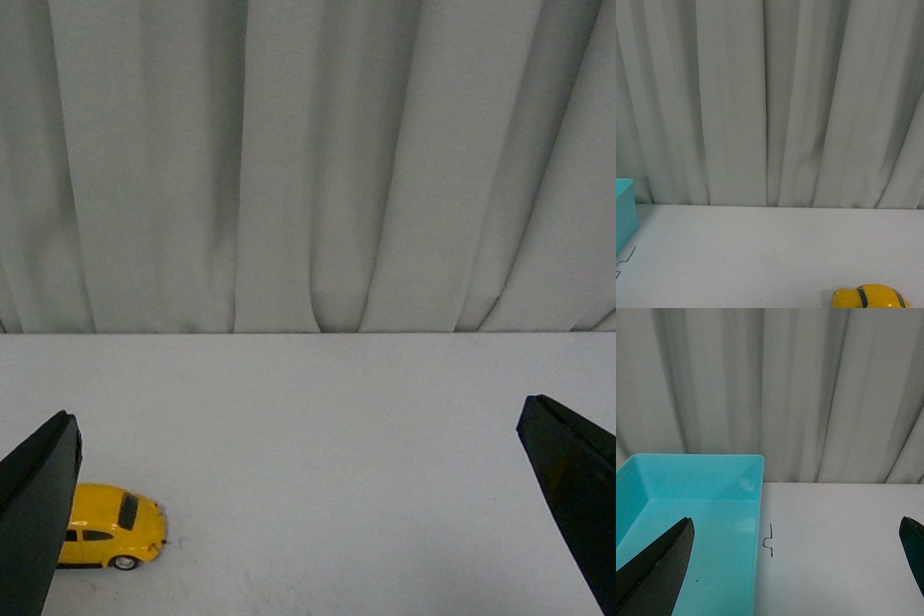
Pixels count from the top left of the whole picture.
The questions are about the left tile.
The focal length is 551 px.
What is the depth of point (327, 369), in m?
0.516
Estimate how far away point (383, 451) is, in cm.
43.2
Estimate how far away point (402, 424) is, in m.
0.455
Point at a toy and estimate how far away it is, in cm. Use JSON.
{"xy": [115, 525], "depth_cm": 33.0}
